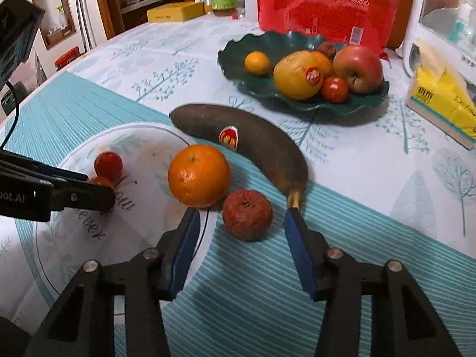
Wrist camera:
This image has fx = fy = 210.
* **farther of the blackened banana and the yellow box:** yellow box
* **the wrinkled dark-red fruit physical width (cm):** 3
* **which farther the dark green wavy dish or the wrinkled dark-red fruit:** dark green wavy dish
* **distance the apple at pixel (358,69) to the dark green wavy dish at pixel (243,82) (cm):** 14
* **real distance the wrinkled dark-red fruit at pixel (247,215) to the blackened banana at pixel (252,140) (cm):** 6
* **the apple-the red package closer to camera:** apple
